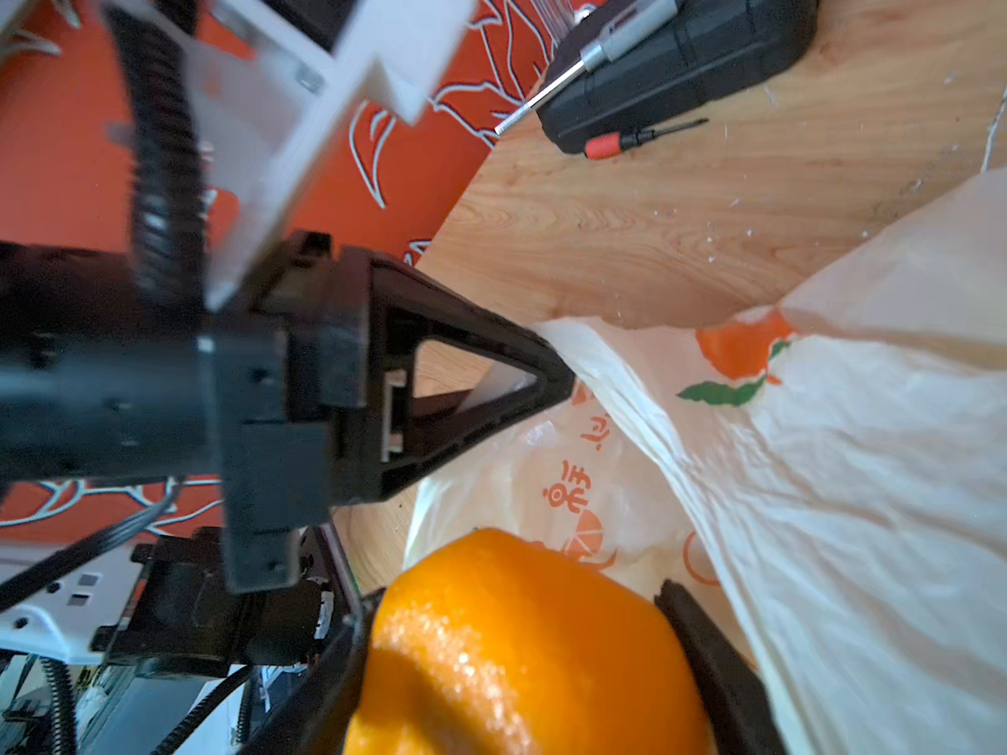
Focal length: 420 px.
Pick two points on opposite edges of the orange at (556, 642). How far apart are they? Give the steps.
Real size ≈ 5.3 cm
Edge pixels: (371, 642), (678, 642)
Apparent size = 678 − 371 = 307 px
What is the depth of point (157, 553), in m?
0.294
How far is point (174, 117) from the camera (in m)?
0.085
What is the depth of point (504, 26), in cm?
64.8
